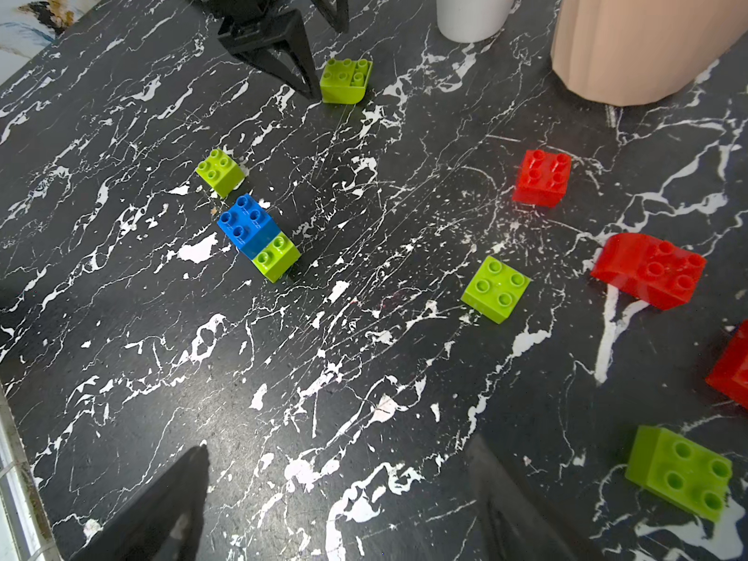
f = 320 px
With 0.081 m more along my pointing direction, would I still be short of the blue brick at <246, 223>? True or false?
True.
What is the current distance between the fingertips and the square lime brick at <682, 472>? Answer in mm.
Around 202 mm.
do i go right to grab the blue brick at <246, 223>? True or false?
False.
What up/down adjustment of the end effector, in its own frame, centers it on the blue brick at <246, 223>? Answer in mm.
Up by 24 mm.
